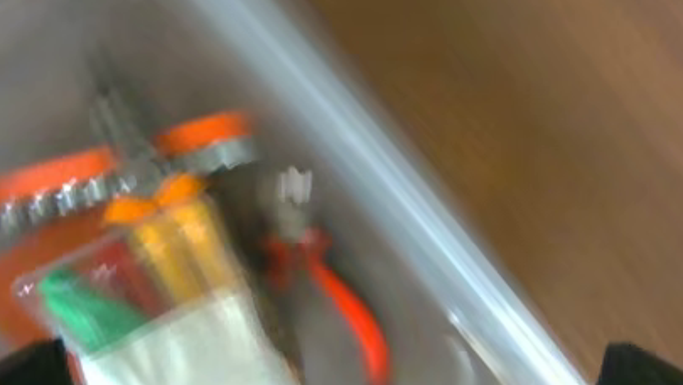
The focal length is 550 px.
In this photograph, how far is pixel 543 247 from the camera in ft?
0.861

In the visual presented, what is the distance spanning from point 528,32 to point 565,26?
0.019 m

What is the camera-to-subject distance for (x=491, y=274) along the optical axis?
0.855 feet

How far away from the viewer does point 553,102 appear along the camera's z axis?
0.852 ft

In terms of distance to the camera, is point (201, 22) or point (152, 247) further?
point (201, 22)

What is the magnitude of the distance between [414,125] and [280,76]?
0.066 metres

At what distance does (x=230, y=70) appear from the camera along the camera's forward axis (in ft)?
0.811

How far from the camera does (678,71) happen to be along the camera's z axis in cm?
26.4

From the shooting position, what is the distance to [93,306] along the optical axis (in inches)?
7.07

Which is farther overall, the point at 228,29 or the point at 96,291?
the point at 228,29

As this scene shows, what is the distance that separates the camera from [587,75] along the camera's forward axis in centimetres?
26.0

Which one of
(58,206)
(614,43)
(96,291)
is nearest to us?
(96,291)

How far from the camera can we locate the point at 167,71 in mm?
245

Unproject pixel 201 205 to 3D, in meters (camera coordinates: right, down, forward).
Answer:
(-0.053, 0.005, 0.206)

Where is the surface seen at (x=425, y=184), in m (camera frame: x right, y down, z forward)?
(0.039, -0.004, 0.256)

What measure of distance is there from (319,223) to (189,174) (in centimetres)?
6.4

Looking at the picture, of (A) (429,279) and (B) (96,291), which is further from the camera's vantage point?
(A) (429,279)

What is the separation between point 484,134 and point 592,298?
0.094m

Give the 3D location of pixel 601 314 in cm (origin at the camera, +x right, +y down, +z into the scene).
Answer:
(12.4, 5.8, 26.6)

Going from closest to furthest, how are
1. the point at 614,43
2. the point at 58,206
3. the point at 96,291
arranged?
the point at 96,291, the point at 58,206, the point at 614,43

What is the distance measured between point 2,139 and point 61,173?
3.2cm

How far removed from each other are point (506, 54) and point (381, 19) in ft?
0.201

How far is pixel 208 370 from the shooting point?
0.187 metres
